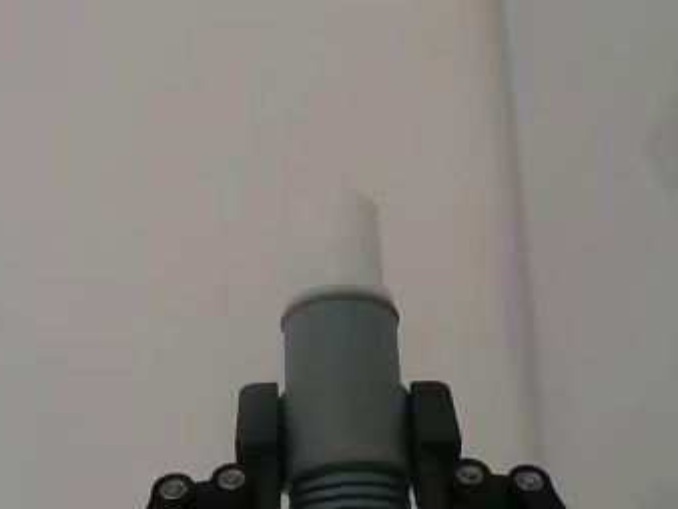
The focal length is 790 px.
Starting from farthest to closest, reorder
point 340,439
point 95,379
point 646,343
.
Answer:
point 95,379
point 646,343
point 340,439

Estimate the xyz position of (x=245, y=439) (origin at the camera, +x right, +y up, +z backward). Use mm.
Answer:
(-17, -35, -144)

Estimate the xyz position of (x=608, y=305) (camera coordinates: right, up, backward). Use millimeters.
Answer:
(101, -20, -298)

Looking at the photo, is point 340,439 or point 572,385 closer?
point 340,439

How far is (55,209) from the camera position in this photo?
0.397 m

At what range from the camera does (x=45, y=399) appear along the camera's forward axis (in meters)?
0.373

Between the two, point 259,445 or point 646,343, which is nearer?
point 259,445

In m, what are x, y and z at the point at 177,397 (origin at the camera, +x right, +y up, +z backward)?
(-0.079, -0.070, -0.381)

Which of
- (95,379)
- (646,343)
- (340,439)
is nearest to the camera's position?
(340,439)

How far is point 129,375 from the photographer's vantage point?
14.97 inches

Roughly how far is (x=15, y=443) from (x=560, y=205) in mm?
273

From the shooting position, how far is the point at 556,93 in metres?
0.354

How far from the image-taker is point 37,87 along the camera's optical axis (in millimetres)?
419

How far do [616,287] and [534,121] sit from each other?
10.1cm

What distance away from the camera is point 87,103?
1.384 feet

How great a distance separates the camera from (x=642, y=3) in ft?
1.019

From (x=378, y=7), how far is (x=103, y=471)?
29.6cm

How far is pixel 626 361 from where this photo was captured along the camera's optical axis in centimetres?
28.3

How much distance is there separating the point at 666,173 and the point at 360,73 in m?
0.214

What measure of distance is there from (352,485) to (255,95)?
0.333 m

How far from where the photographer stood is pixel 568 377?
31.5cm

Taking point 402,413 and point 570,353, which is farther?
point 570,353

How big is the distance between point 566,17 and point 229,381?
9.02 inches
